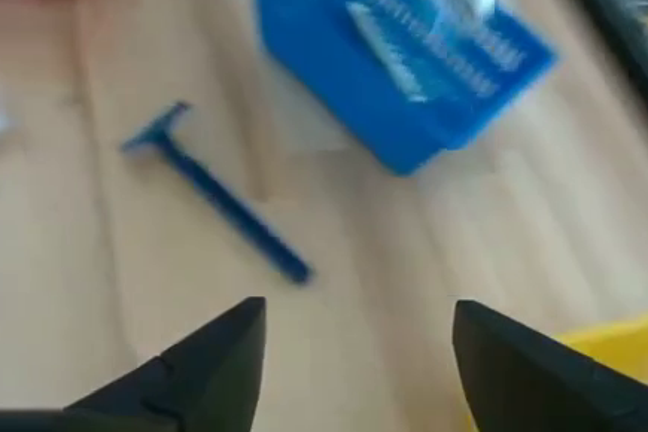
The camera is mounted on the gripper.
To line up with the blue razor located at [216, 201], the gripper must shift left.
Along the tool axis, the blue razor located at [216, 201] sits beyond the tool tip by 14 cm.
